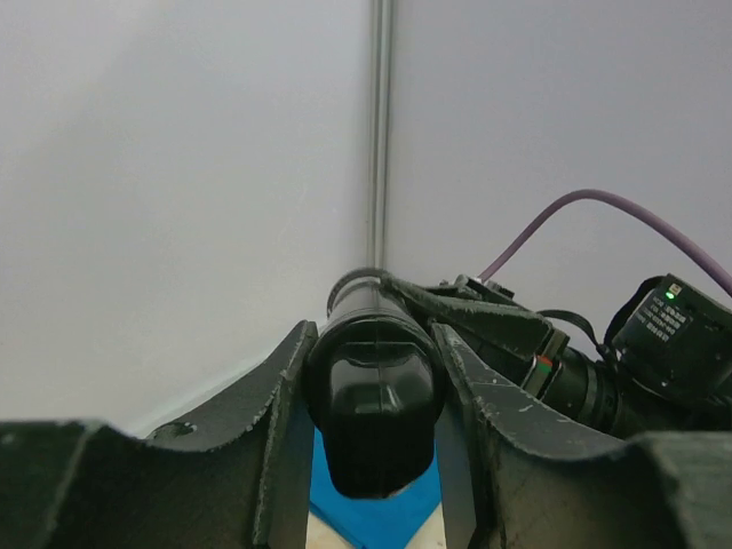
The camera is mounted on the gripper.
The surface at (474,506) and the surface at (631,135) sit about 73.0 cm from each other.
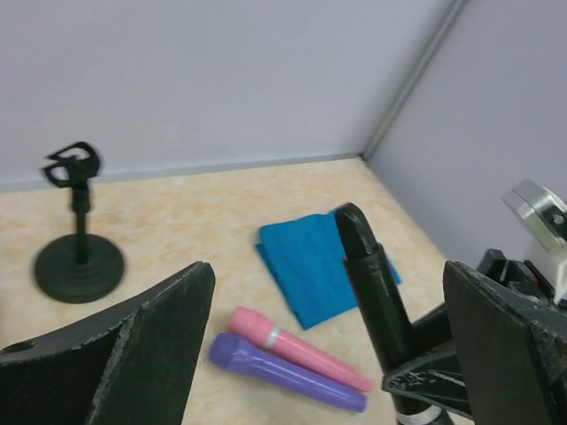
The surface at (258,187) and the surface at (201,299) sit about 71.0 cm from each other.
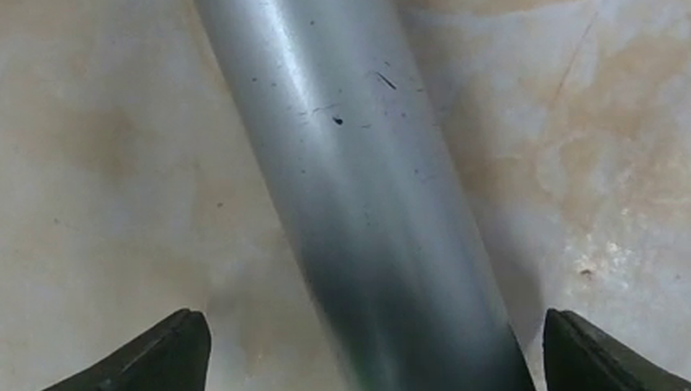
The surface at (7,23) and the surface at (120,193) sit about 4.0 cm from each other.
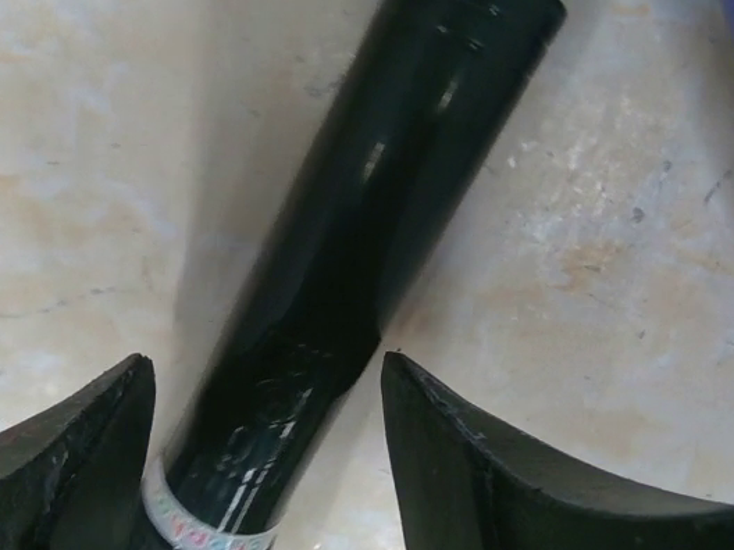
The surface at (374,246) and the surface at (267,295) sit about 2.5 cm from each other.
